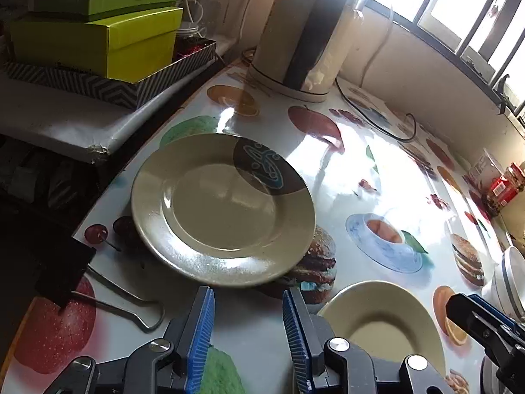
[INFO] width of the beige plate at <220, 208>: 14.5 centimeters.
